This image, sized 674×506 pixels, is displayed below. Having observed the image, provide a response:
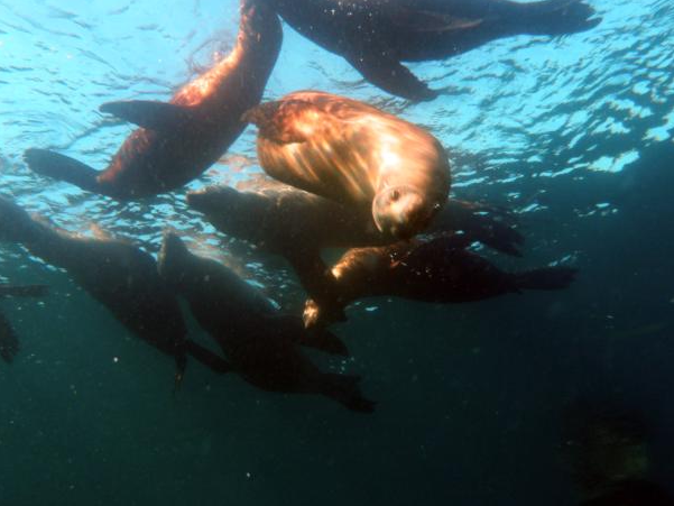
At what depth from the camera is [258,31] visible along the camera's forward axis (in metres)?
4.85

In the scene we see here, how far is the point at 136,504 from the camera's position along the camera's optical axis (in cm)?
7070

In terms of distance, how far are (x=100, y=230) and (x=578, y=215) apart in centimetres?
1522

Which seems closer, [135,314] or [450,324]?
[135,314]

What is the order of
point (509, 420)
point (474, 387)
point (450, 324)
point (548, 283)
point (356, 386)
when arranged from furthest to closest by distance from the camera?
point (509, 420)
point (474, 387)
point (450, 324)
point (356, 386)
point (548, 283)

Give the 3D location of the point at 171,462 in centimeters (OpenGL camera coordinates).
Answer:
(-1908, -2400, -5573)

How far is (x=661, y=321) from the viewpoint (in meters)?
23.5

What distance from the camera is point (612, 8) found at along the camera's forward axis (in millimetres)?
8044

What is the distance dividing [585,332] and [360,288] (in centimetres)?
2279

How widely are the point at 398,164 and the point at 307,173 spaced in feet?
3.43

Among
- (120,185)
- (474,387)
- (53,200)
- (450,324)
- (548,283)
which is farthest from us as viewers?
(474,387)

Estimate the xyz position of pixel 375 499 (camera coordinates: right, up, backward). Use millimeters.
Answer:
(5353, -34413, -68243)

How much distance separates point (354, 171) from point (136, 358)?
28.6 m

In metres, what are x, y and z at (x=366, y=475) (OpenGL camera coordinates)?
(3.50, -26.47, -58.15)

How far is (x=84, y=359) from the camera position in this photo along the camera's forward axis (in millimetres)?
27855

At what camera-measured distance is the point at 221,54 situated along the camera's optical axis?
725 cm

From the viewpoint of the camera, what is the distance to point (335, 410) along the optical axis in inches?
1390

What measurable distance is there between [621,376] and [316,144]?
32.4 metres

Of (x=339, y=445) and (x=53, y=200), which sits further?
(x=339, y=445)

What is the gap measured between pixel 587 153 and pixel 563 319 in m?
12.5

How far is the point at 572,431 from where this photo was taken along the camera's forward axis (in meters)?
31.6

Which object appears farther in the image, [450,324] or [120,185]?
[450,324]

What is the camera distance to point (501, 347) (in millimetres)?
25746
